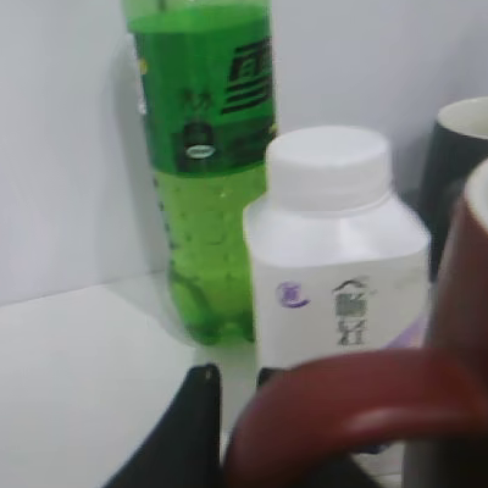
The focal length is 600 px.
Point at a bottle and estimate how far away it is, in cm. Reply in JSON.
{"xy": [338, 248], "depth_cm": 19.0}
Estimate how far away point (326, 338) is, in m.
0.200
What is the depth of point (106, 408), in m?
0.267
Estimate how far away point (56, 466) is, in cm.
24.0
